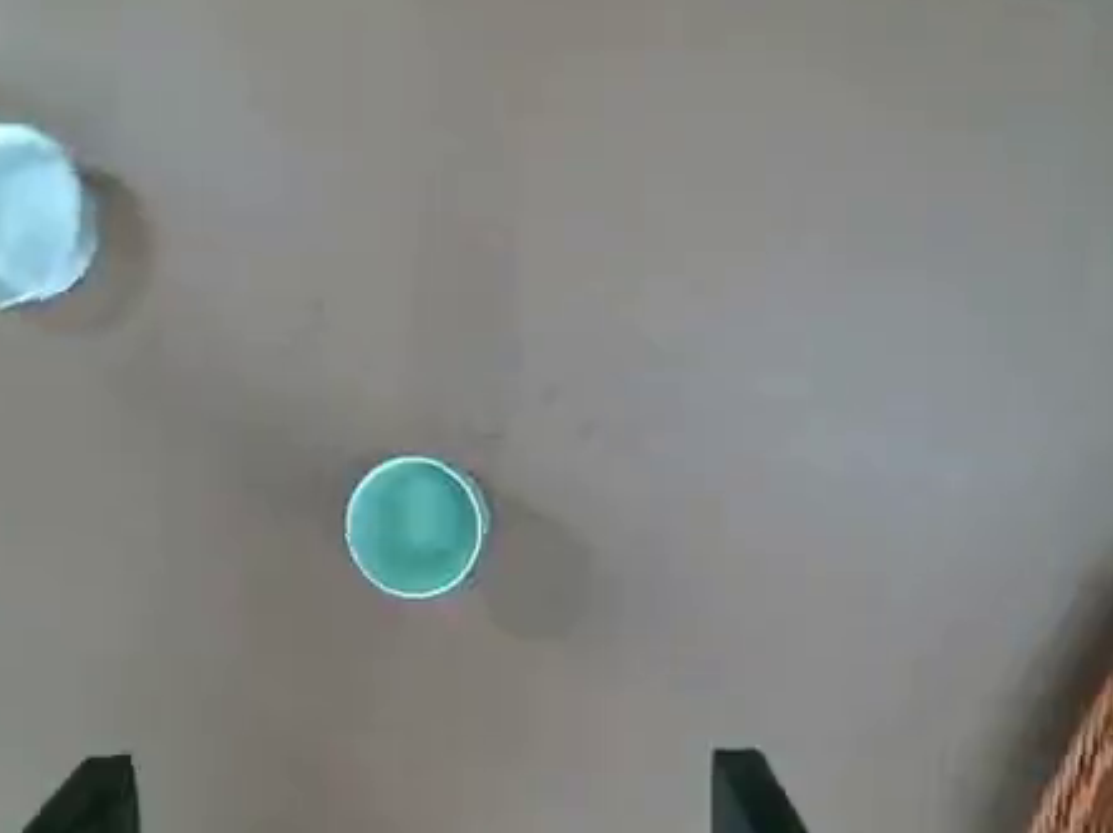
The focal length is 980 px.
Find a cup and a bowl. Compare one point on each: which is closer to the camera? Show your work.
Cup: at (414, 524), depth ~ 59.9 cm
Bowl: at (6, 217), depth ~ 66.9 cm
Depths: 59.9 < 66.9
Answer: cup
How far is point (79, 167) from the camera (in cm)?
67.6
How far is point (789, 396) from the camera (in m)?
0.57
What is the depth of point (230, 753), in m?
0.64
